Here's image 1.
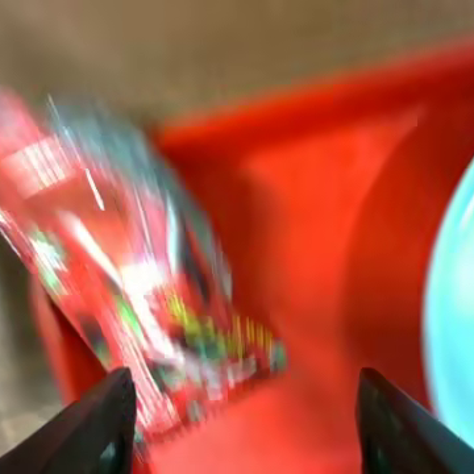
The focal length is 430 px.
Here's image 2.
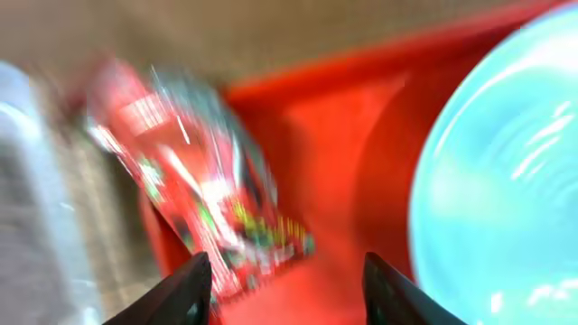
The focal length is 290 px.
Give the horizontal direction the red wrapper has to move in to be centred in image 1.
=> right
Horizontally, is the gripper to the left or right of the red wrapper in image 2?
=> right
